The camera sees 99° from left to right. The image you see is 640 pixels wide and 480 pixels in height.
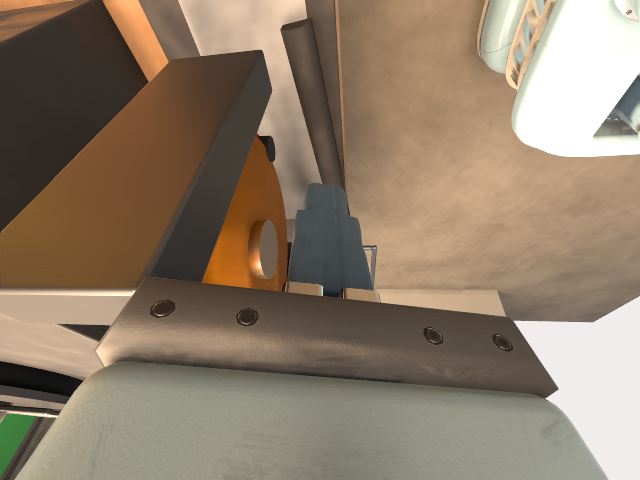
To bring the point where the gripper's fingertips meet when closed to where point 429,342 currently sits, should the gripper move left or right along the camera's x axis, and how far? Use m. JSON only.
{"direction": "right", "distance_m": 0.024}

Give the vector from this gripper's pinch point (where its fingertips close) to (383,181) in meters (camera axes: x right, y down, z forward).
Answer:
(0.305, -0.264, 1.176)

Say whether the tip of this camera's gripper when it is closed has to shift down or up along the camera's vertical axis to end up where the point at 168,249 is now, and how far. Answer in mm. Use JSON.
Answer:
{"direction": "down", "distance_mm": 21}

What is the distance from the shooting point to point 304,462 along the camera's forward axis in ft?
0.14

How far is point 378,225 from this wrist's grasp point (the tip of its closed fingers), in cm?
147.4

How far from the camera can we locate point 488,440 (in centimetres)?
4.8

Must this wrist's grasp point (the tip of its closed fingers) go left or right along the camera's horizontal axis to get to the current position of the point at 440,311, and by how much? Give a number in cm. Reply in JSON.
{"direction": "right", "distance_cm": 3.0}

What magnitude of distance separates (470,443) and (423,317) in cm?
2.7

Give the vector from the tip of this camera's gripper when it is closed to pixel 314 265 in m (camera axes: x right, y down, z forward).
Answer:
(-0.003, 0.027, -0.061)

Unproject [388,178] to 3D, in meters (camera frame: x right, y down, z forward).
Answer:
(0.326, -0.293, 1.312)

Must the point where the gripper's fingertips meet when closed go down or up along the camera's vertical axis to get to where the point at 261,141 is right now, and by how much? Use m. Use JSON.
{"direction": "up", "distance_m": 0.063}

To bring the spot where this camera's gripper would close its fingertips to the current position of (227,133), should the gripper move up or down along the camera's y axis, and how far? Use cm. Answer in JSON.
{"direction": "up", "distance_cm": 2.7}

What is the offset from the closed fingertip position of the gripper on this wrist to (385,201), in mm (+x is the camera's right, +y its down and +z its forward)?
(340, -182, 1280)

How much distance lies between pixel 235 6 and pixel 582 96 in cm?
64.3

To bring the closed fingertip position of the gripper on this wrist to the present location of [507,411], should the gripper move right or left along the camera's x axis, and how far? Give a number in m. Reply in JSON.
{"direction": "right", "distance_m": 0.035}

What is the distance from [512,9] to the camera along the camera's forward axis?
0.67m

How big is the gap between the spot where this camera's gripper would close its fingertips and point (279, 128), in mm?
173

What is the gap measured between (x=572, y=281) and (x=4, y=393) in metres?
2.65

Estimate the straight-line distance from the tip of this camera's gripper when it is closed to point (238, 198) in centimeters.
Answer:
5.7

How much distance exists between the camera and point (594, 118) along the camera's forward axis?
548mm
